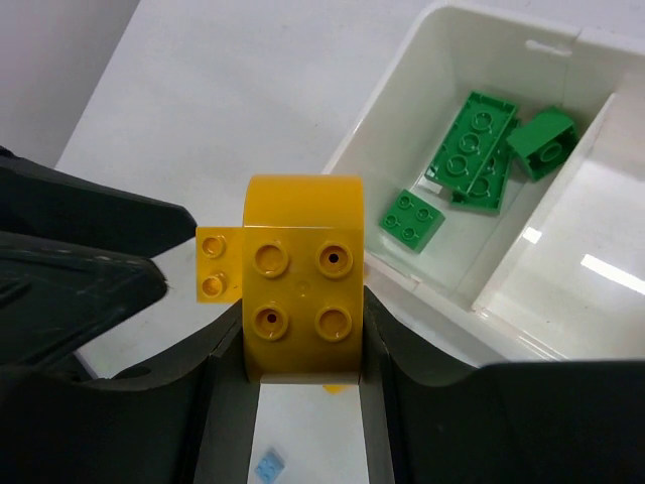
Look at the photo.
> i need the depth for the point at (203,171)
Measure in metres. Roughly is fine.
0.39 meters
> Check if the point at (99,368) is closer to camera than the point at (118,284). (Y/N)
N
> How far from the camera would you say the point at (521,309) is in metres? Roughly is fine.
0.24 meters
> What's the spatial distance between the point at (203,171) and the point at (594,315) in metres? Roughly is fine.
0.34 meters
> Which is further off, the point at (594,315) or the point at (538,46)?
the point at (594,315)
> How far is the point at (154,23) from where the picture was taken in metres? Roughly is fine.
0.47 meters
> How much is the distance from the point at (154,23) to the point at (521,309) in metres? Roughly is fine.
0.49 meters
